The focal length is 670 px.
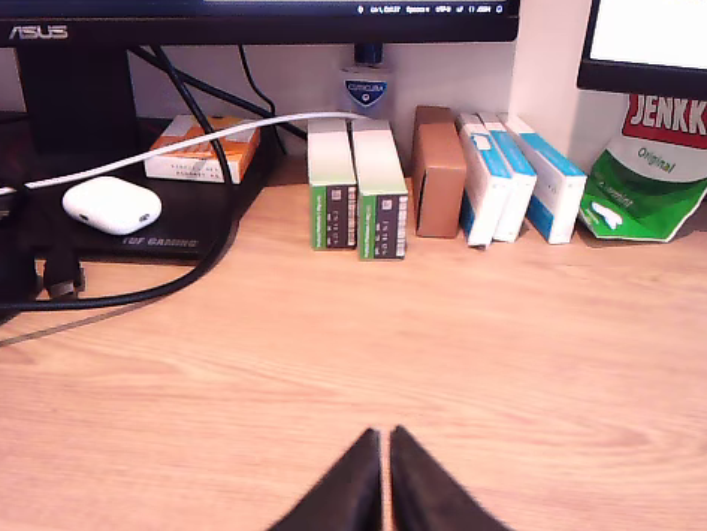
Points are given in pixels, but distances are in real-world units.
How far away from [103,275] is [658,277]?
1.190ft

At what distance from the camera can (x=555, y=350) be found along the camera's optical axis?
1.227ft

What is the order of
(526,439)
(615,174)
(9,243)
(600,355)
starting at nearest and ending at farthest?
(526,439), (600,355), (9,243), (615,174)

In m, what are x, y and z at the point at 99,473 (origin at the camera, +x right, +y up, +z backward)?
(-0.109, -0.089, -0.289)

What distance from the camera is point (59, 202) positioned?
48.9cm

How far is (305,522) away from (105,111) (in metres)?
0.526

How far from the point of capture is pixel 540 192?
0.513 metres

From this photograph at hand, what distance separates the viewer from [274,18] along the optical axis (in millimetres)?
485

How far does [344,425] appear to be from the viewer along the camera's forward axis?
31.7 centimetres

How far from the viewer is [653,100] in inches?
21.30

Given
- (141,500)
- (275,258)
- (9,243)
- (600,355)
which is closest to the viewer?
(141,500)

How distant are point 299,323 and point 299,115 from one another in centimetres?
23.9

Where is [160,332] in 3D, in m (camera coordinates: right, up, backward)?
(-0.108, -0.038, -0.382)

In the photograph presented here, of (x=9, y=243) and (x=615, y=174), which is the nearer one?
(x=9, y=243)

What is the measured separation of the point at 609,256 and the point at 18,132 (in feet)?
1.649

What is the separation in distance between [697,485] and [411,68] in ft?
1.384

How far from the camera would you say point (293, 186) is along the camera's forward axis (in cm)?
57.6

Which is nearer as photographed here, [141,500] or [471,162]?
[141,500]

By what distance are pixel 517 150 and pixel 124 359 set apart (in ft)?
1.074

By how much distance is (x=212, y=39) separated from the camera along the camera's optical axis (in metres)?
0.487

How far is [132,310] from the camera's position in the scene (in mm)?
402

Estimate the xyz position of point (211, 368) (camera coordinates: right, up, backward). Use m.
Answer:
(-0.074, -0.054, -0.353)

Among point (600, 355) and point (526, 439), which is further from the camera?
point (600, 355)
